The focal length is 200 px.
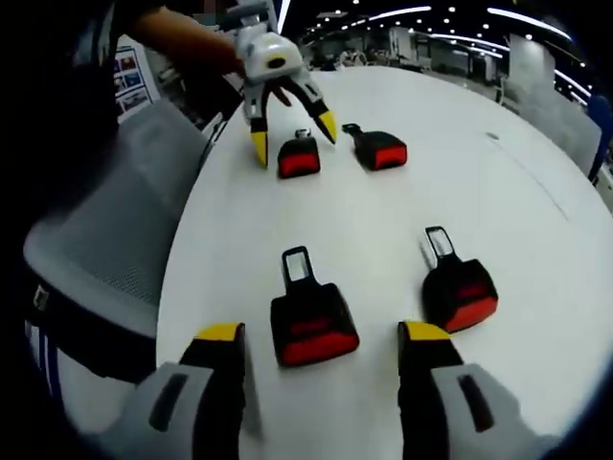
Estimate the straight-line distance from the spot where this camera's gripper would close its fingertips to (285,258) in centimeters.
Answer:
6.5

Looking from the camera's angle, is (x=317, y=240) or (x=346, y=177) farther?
(x=346, y=177)

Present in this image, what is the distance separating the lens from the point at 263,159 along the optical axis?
261mm

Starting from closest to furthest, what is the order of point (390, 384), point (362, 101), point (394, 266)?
point (390, 384), point (394, 266), point (362, 101)

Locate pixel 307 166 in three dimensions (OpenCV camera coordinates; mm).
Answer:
(-6, -83, 232)

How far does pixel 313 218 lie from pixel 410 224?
0.303ft

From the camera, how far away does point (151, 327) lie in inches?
6.00

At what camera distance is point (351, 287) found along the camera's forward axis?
14.6 cm

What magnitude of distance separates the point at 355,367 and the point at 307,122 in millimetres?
414

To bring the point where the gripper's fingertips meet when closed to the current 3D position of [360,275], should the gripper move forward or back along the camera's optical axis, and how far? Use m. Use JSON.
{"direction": "forward", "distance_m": 0.025}

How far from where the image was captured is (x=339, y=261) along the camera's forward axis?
16.2 centimetres

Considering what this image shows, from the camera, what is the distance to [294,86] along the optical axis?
23.0 cm

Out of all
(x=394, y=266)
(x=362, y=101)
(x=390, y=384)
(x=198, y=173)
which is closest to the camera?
(x=390, y=384)

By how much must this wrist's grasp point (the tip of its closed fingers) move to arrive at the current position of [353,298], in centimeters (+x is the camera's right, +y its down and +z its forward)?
(2.6, -1.6, 1.5)

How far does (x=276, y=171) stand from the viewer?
0.860ft

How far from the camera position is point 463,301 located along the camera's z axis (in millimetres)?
92

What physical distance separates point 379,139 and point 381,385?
0.817ft

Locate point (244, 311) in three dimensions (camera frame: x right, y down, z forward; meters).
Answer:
(-0.054, 0.061, 0.147)

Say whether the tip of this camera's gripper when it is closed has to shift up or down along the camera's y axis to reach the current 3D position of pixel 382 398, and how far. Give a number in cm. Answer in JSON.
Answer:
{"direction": "down", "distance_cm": 4.2}

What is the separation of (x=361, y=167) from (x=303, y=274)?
0.157 meters

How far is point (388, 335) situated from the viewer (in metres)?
0.119

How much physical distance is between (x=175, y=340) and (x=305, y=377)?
0.122m

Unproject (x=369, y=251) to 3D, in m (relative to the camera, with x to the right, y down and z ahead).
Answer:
(0.046, 0.013, 0.163)

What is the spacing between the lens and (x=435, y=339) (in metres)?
0.077

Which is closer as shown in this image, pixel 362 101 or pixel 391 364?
pixel 391 364

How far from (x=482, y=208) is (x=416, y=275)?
128 millimetres

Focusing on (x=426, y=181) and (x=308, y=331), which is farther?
(x=426, y=181)
